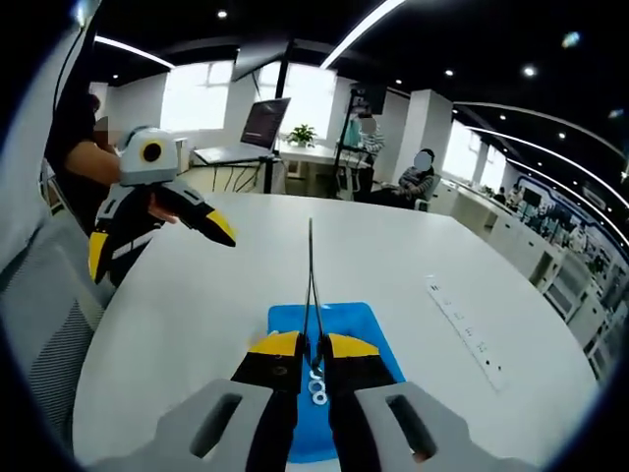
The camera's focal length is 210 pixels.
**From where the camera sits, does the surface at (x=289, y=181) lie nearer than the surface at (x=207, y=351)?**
no

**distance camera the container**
about 0.243 m

